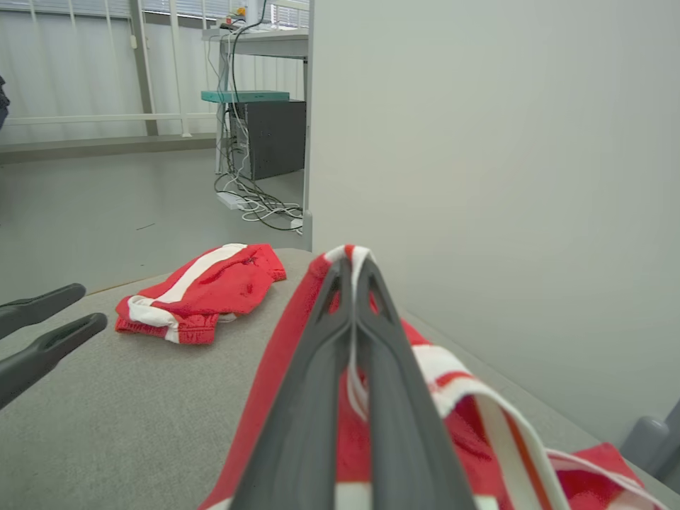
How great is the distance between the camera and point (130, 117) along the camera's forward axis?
95.37 inches

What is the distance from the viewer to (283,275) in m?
0.527

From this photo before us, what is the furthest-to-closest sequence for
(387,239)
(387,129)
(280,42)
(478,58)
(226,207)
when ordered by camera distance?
(226,207) → (280,42) → (387,239) → (387,129) → (478,58)

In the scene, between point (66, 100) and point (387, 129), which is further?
point (66, 100)

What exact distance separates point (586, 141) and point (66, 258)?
1595mm

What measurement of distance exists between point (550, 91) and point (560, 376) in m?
0.470

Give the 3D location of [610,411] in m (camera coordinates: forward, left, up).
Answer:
(0.520, -0.433, -0.251)

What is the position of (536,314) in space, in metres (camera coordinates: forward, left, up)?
(0.588, -0.345, -0.104)

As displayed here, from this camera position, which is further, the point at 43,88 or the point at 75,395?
the point at 43,88

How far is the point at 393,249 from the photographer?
85.0 cm

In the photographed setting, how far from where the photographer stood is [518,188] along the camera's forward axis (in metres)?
0.564

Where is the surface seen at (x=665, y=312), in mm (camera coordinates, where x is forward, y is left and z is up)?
(437, -445, -79)

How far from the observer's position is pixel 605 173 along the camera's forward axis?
1.506 feet

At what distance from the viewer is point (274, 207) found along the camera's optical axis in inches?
68.28

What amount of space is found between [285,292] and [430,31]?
549 millimetres

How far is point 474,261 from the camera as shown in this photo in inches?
26.27

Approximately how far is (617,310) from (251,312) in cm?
52.3

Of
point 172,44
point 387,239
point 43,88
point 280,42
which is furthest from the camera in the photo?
point 172,44

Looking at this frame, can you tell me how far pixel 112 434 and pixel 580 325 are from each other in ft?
2.052

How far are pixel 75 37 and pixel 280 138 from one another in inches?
57.02

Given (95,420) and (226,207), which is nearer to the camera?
(95,420)

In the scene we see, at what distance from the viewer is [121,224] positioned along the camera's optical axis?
5.118ft

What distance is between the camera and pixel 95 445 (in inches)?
11.30
